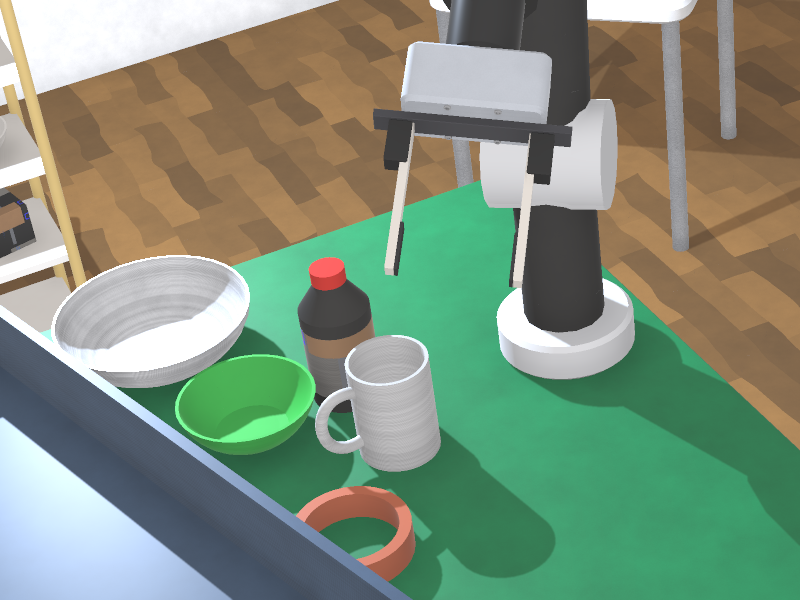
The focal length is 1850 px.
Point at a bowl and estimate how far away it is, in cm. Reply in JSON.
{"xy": [153, 319], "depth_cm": 173.0}
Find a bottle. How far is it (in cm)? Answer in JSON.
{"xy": [332, 326], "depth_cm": 153.4}
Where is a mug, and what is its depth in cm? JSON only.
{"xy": [387, 409], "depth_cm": 147.5}
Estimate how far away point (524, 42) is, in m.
1.45
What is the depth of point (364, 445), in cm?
151.3
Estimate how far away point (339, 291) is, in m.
1.54
